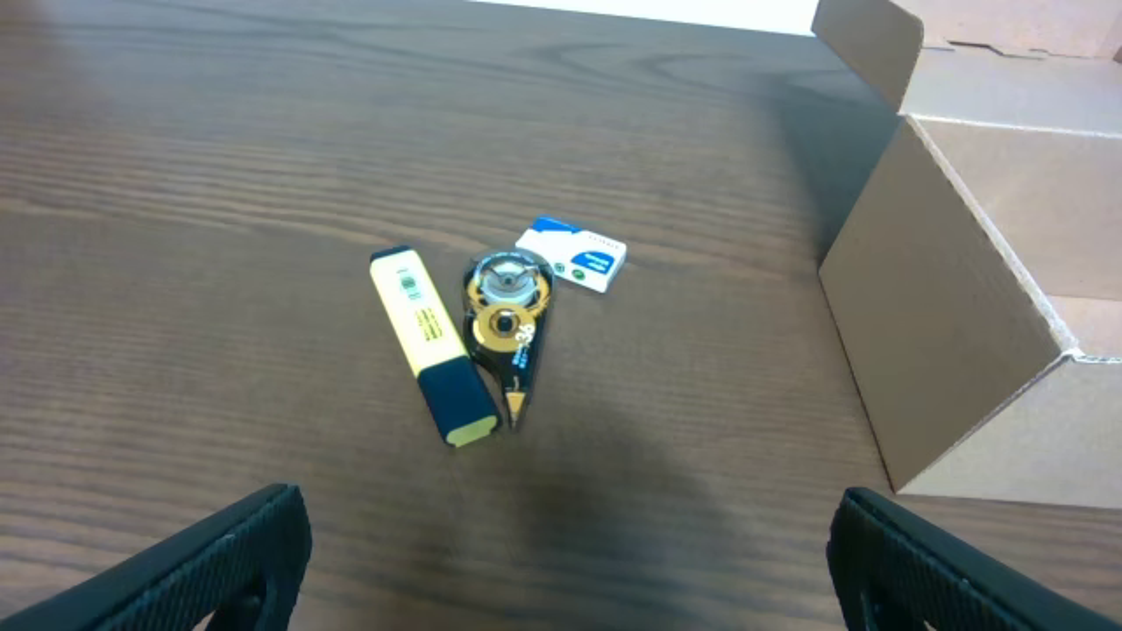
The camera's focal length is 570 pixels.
If I add a logo on one half, which half keeps it off the part of the cardboard box near (972, 269), left or right? Return JSON.
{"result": "left"}
Between the cardboard box near (972, 269) and the image centre, which has the smaller pixel x-coordinate, the object or the centre? Return JSON.
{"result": "the centre"}
